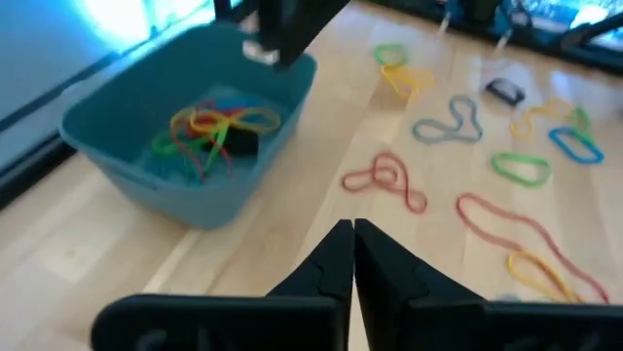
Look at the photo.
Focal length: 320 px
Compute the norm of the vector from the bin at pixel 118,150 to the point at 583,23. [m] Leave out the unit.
0.712

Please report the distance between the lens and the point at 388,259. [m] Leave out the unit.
0.074

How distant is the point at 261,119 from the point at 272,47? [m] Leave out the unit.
0.128

